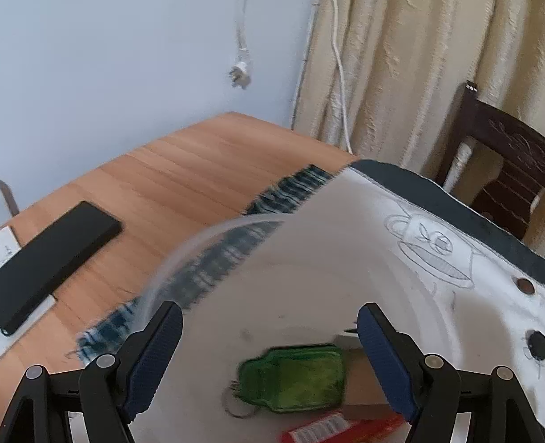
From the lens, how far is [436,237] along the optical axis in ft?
1.02

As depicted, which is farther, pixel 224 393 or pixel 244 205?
pixel 244 205

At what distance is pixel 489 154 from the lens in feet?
1.50

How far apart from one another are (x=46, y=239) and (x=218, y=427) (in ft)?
0.76

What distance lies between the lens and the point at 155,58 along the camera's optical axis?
348 mm

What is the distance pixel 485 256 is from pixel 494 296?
0.246 ft

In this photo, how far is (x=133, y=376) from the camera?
0.201ft

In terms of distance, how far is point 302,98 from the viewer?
70.7 centimetres

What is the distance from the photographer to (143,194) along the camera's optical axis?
0.29 m

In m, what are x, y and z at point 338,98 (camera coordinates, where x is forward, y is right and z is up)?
(0.643, 0.171, 0.317)

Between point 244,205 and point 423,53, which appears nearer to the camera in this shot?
point 244,205

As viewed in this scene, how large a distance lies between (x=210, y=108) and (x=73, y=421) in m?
0.54

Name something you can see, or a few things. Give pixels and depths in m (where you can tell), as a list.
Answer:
- clear bowl (188, 254)
- green keychain (295, 379): 0.137 m
- red packet (335, 436): 0.112 m
- brown block (364, 392): 0.128 m
- black phone (50, 267): 0.180 m

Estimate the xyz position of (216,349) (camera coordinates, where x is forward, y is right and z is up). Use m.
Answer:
(0.168, -0.038, -0.087)

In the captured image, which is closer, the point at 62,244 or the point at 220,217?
the point at 62,244

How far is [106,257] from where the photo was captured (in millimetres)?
216

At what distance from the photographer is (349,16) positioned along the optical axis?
0.52 meters

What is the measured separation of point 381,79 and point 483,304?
54.7 cm
